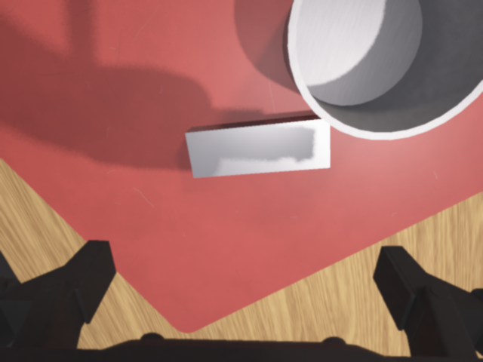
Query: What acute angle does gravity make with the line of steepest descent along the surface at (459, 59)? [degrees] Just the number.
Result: 0
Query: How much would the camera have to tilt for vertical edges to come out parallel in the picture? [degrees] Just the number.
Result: 66
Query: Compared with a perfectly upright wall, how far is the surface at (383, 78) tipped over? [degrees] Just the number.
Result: 90
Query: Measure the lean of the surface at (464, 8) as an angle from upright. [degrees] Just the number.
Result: 0
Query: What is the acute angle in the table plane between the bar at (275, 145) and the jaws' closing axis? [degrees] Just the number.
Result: 7
